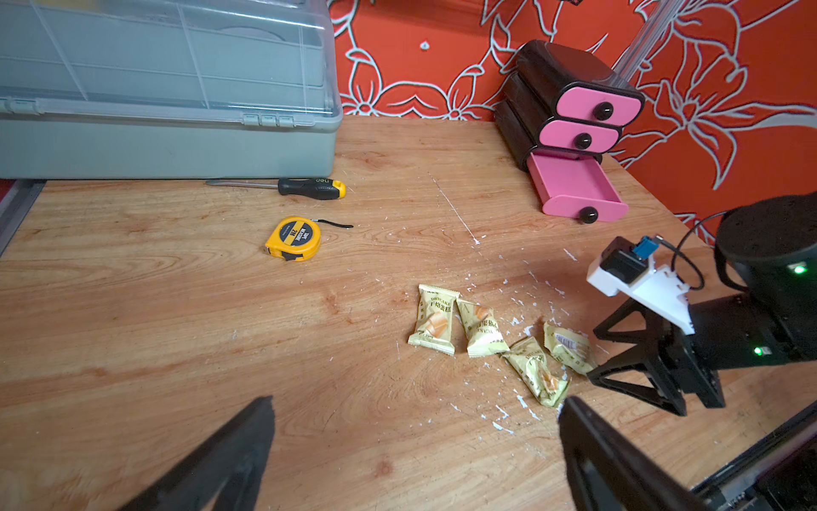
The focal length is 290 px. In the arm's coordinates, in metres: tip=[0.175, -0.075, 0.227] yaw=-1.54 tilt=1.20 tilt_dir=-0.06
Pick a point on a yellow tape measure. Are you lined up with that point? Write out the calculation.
Yellow tape measure: at (293, 243)
Going straight down, the gripper lands at: (359, 475)
Offset right in the image ≈ -0.110 m
Offset up in the image ≈ 0.218 m
Image right, in the arm's axes = (cos(yaw), sin(yaw)) = (cos(-1.54), sin(-1.54)) = (0.031, -1.000)
Image up, in the arm's axes = (-sin(yaw), cos(yaw)) = (1.000, 0.031)
Move = offset right × image right + offset up × image up = -0.110 × (0.031, -1.000) + 0.218 × (1.000, 0.031) = (0.215, 0.117) m
Goal = tip + move = (0.175, -0.075) + (0.215, 0.117) = (0.390, 0.042) m
Length of the move = √(0.215² + 0.117²) = 0.245 m
Lined up (within 0.02 m)? 0.245 ≥ 0.02, so no
